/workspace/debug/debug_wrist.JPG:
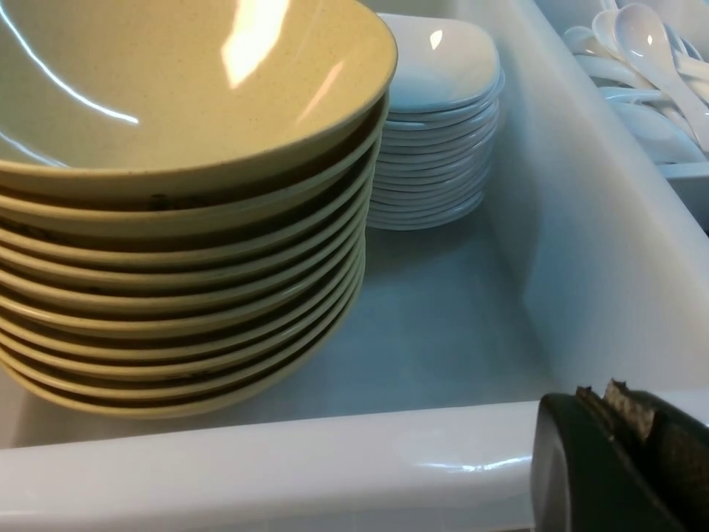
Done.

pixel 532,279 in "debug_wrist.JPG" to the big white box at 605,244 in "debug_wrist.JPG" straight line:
9.3 cm
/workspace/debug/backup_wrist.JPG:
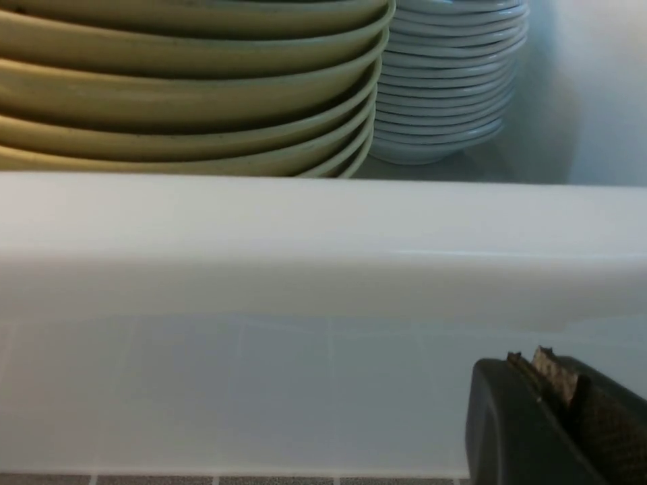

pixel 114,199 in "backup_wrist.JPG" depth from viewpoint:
11.9 cm
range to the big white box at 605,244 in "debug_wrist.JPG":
36.5 cm
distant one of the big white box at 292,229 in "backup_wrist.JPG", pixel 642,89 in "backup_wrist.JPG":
Pixel 642,89 in "backup_wrist.JPG"
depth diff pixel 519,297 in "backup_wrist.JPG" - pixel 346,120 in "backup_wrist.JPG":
-11.1 cm
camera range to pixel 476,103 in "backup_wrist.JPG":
36.9 cm
